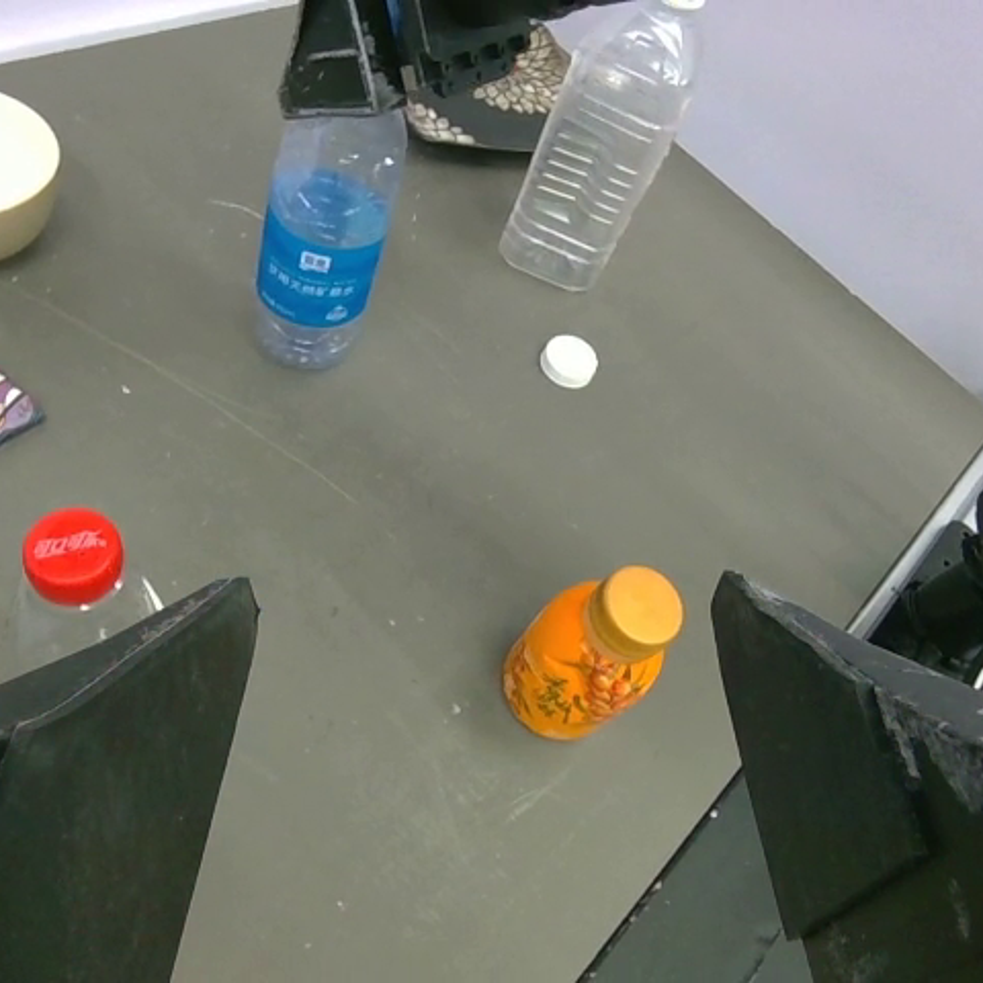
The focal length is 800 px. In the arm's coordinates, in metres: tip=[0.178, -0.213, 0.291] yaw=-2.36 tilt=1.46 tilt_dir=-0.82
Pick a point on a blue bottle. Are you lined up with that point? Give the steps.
Blue bottle: at (338, 164)
Where the gripper would land if lowered vertically: (323, 850)
Offset right in the picture ~ -0.042 m
Offset up in the picture ~ 0.287 m
Picture right, in the arm's axes = (cos(yaw), sin(yaw)) = (cos(-2.36), sin(-2.36)) = (-0.710, -0.704)
Picture up, in the arm's axes = (-sin(yaw), cos(yaw)) = (0.704, -0.710)
Move = offset right * picture right + offset up * picture up = -0.042 * (-0.710, -0.704) + 0.287 * (0.704, -0.710) = (0.232, -0.174) m
Goal = tip + move = (0.178, -0.213) + (0.232, -0.174) = (0.410, -0.387) m
Distance to move = sqrt(0.232**2 + (-0.174)**2) = 0.290 m
Lined up (within 0.02 m)? 0.290 >= 0.02, so no
